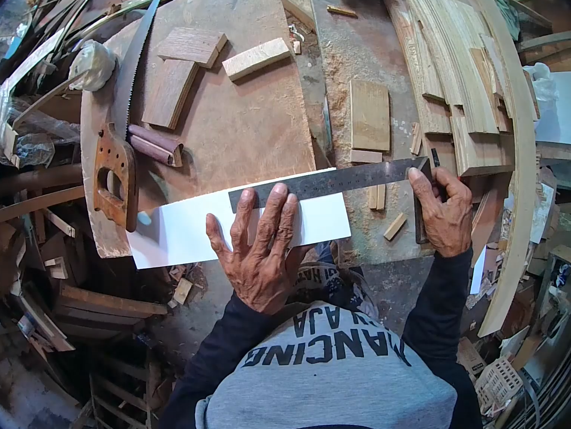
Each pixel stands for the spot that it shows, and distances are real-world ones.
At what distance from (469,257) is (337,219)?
178 mm

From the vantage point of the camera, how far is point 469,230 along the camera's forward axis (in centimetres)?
20.7

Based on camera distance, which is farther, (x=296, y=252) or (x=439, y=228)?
(x=296, y=252)

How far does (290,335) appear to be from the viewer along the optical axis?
287mm

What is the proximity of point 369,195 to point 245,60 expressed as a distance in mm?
265

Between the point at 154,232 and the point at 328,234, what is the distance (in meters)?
0.230

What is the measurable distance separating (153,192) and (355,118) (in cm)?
31.2

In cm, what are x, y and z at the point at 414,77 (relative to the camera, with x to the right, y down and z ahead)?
(20.4, -21.8, 27.4)

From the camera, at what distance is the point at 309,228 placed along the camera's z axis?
0.872ft

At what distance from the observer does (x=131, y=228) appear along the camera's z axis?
0.245m

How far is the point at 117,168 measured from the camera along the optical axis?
0.236 m

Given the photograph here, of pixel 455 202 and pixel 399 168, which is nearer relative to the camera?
pixel 455 202

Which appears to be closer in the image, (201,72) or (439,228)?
(439,228)

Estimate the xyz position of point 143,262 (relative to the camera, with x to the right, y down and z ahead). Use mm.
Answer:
(-210, 70, 289)

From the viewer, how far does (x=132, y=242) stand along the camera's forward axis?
0.284 meters

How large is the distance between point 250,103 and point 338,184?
0.145 metres

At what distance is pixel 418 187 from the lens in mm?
234

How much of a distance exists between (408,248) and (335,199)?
0.686 ft

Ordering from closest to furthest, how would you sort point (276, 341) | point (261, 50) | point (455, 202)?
point (455, 202), point (261, 50), point (276, 341)

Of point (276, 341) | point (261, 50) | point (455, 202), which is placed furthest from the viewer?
point (276, 341)

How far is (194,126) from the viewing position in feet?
0.871

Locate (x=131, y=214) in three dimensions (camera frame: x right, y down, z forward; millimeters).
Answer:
(-194, -1, 243)

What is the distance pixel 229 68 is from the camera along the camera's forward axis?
23.5 cm
